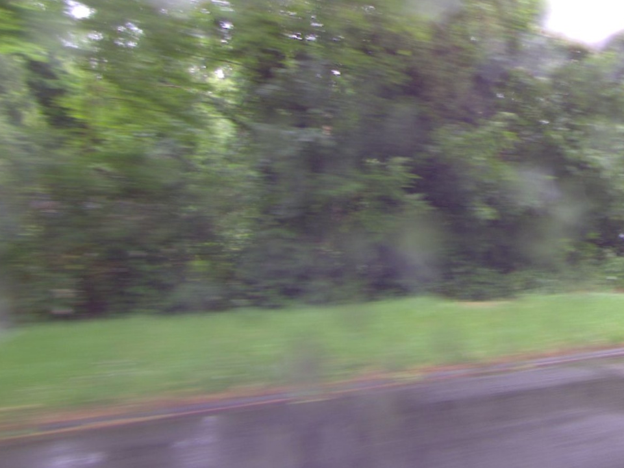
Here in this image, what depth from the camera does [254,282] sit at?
13456 millimetres

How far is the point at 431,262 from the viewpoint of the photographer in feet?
45.5

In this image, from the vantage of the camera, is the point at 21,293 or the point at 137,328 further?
the point at 21,293

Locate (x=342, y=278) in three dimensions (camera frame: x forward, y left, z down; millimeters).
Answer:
(14105, -693, 929)

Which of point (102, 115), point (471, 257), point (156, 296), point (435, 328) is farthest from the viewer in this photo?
point (102, 115)

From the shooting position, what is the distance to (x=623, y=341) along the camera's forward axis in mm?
7077

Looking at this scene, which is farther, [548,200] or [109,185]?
[109,185]

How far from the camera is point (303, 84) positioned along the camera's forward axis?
1388 centimetres

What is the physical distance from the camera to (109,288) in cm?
1360

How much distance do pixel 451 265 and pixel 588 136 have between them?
436 centimetres

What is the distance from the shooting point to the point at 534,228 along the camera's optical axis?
14.8m

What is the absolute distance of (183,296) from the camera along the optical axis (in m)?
13.0

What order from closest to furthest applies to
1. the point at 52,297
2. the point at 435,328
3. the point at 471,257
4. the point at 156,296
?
the point at 435,328
the point at 52,297
the point at 156,296
the point at 471,257

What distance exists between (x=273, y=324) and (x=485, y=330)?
7.59 feet

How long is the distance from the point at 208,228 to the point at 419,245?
14.9 ft

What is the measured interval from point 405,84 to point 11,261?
378 inches

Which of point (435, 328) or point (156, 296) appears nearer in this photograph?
point (435, 328)

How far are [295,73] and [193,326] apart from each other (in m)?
8.09

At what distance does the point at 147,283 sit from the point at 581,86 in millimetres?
10937

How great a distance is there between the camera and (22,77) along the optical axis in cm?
3859

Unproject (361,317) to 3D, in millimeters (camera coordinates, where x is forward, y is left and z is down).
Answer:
(7590, -602, 946)

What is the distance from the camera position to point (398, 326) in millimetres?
6866

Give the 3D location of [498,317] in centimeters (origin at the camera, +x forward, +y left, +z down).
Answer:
(747, -224, 96)
